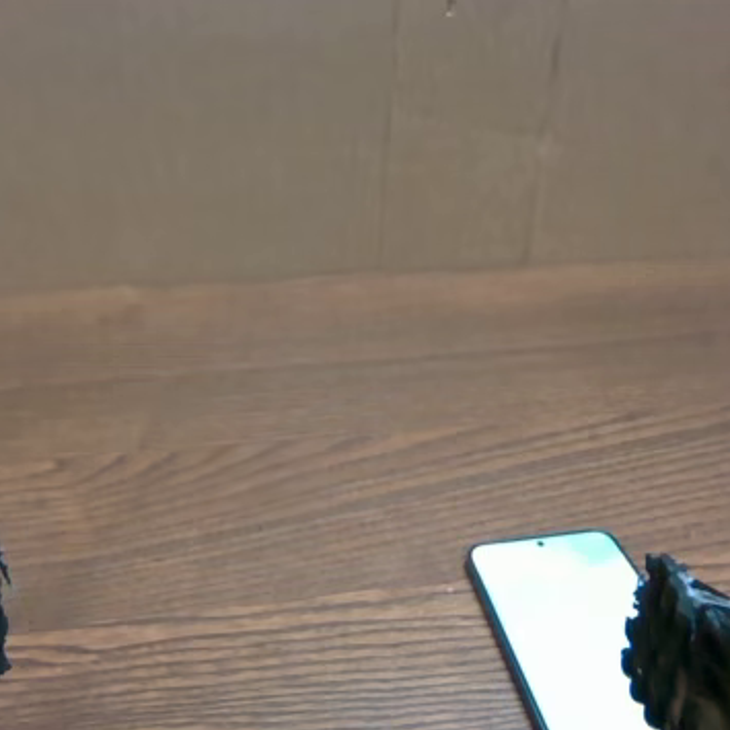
how far do the fingers have to go forward to get to the phone
Give it in cm. -> It's 16.1 centimetres.
The gripper needs to line up with the phone; what side-to-side move does that take? Give it in cm. -> My estimate is 10.6 centimetres right.
